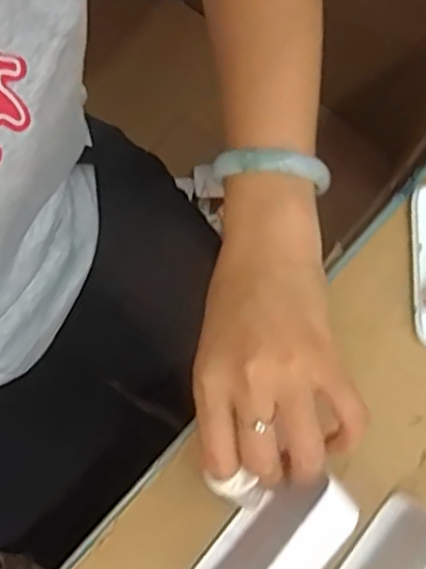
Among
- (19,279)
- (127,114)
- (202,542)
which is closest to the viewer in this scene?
(202,542)

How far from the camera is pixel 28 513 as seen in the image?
495 millimetres

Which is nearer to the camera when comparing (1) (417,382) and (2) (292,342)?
(2) (292,342)

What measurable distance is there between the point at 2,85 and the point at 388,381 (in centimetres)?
26.7

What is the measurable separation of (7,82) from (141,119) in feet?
1.12

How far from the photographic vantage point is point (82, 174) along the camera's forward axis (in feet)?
1.67

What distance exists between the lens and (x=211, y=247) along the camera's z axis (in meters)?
0.59

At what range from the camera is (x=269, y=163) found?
33.7cm

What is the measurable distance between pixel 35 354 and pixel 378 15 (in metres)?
0.67

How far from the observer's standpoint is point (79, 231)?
0.51 m

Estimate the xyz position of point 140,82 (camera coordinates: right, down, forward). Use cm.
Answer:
(-6.4, -17.9, 57.1)

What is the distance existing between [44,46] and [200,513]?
25.1 centimetres

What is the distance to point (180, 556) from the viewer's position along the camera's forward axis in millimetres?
365

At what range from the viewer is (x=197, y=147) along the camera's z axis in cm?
58.0

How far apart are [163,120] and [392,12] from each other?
0.46 m

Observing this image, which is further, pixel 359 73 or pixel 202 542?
pixel 359 73

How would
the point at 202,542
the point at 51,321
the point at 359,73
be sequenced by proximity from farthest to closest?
the point at 359,73 → the point at 51,321 → the point at 202,542

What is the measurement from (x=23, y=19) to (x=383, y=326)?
26.3 centimetres

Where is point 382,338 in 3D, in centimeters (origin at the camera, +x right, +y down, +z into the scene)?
(10.0, 3.1, 39.6)

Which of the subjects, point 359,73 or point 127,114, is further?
point 359,73

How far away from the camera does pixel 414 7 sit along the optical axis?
2.743ft

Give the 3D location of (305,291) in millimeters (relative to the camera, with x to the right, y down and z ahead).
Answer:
(46, 3, 335)

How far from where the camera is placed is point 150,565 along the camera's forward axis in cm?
36.6
